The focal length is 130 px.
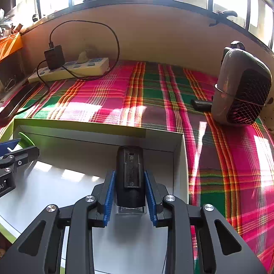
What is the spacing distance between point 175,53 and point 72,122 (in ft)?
1.18

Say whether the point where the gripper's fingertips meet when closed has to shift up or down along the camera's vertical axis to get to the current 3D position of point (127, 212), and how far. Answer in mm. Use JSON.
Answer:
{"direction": "down", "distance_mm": 24}

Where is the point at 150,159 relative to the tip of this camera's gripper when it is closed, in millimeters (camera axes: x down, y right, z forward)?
(-16, 23, 16)

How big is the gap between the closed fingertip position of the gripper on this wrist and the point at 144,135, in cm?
4.5

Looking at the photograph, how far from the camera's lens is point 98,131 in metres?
0.14

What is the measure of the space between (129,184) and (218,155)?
0.13m

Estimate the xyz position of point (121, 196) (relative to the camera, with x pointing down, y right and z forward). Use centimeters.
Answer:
(5.0, -1.2, 10.0)

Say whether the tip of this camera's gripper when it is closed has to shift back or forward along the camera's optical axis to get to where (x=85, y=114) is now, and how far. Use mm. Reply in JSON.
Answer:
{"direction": "forward", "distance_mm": 59}

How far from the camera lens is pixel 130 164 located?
0.382 feet

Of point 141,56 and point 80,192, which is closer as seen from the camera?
point 80,192

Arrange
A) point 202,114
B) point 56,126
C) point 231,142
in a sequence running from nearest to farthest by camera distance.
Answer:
point 56,126
point 231,142
point 202,114

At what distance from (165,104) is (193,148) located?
0.09 metres

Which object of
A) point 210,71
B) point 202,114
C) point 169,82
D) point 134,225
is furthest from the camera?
point 210,71

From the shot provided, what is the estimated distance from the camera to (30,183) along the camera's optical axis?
4.41 inches

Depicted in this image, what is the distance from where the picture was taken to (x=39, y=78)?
0.876 feet

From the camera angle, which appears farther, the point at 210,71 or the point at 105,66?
the point at 210,71

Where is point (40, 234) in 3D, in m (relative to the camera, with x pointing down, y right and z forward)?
(0.053, -0.052, 0.040)

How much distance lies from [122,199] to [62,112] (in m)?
0.17

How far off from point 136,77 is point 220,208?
29.0 centimetres

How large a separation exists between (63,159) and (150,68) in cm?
31.1

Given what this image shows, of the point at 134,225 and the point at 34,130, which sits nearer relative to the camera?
the point at 134,225

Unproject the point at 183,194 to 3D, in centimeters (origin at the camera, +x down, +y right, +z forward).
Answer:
(4.7, 3.9, 9.5)

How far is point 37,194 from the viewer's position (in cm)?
10.6

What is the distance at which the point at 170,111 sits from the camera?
203 mm

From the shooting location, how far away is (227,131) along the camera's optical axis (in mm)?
185

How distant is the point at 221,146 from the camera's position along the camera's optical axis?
0.16 metres

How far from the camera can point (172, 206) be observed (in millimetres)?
69
